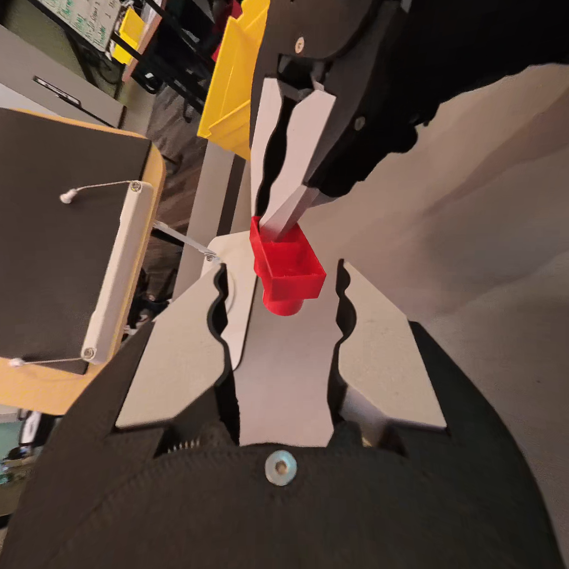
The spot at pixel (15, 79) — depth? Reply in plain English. In this image, the depth of the spot at pixel (15, 79) is roughly 476.6 centimeters.
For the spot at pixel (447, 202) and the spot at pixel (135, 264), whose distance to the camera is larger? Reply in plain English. When the spot at pixel (447, 202) and the spot at pixel (135, 264) are compared by camera distance, the farther is the spot at pixel (135, 264).
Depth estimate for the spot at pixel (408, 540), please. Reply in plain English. The depth at the spot at pixel (408, 540) is 4.0 centimeters.
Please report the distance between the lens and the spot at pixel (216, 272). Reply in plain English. Along the camera's viewing axis, the spot at pixel (216, 272) is 11.9 centimeters out.
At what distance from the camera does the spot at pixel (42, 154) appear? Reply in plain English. The spot at pixel (42, 154) sits 31.0 centimeters from the camera.
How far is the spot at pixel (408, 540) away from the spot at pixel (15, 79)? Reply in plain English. The direct distance between the spot at pixel (408, 540) and the spot at pixel (15, 79) works out to 785.1 centimeters.
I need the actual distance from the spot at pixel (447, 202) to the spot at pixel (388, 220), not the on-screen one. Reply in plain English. Going straight from the spot at pixel (447, 202) to the spot at pixel (388, 220) covers 5.2 centimeters.
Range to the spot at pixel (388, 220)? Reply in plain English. From the viewpoint of this photo, the spot at pixel (388, 220) is 26.7 centimeters away.
